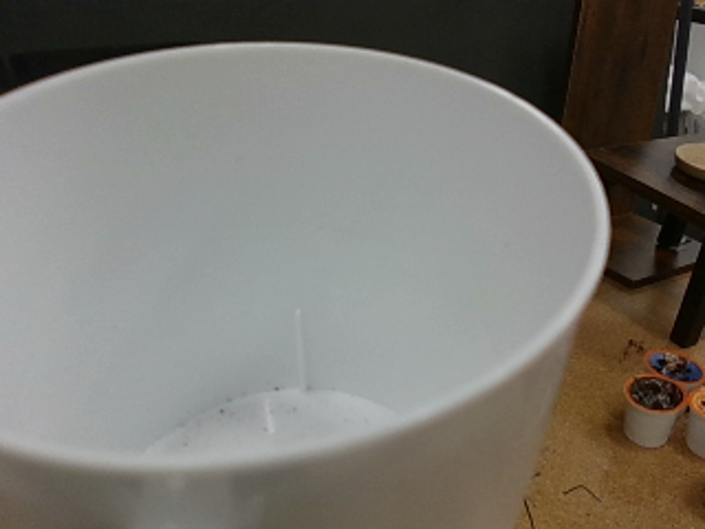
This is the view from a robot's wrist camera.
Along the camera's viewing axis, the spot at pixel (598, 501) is 50.6 cm out.
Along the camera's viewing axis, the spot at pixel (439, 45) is 76.3 cm out.
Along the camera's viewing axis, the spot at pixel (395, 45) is 73.4 cm out.
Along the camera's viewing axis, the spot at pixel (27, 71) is 37.0 cm out.
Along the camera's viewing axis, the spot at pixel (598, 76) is 85.1 cm out.
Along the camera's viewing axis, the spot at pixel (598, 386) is 63.1 cm out.
